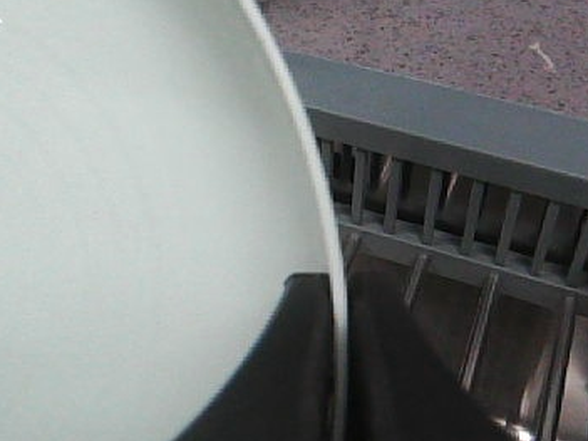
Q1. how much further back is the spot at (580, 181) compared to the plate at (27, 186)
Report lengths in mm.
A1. The spot at (580, 181) sits deeper in the scene than the plate at (27, 186), by 170 mm.

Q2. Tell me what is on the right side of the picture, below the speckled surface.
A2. It is a grey rack with a row of slats and bars.

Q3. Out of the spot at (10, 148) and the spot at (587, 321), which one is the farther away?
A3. Ranking the spot at (10, 148) and the spot at (587, 321) by depth, the farther comes out as the spot at (587, 321).

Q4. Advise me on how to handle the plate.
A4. Grip it gently but securely by the rim and avoid knocking it against the rack.

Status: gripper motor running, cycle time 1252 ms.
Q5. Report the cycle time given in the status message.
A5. The cycle time is 1252 ms.

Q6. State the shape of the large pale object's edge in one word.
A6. Curved

